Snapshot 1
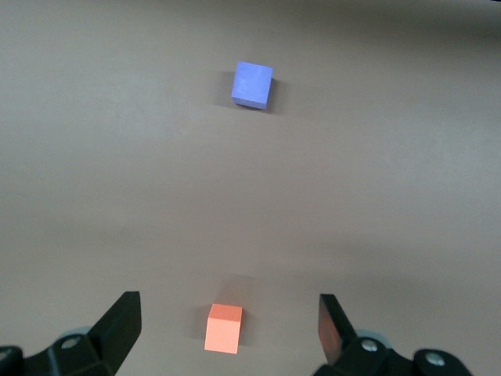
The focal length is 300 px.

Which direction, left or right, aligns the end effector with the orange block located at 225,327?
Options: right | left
left
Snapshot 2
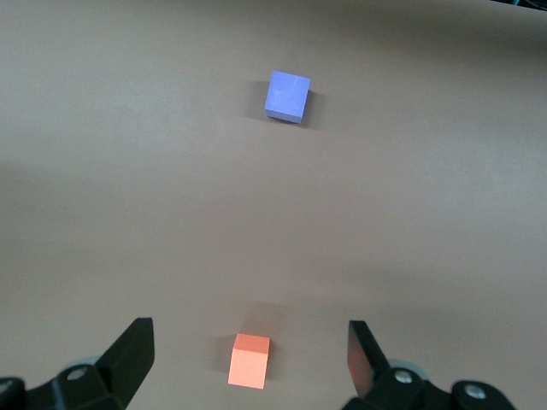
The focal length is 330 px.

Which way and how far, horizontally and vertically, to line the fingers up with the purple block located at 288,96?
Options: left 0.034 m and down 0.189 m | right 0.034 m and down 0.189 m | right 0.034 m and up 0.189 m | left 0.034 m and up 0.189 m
right 0.034 m and up 0.189 m
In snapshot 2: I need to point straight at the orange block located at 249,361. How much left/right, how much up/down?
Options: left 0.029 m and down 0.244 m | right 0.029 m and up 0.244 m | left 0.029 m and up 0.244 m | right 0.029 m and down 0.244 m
left 0.029 m and down 0.244 m
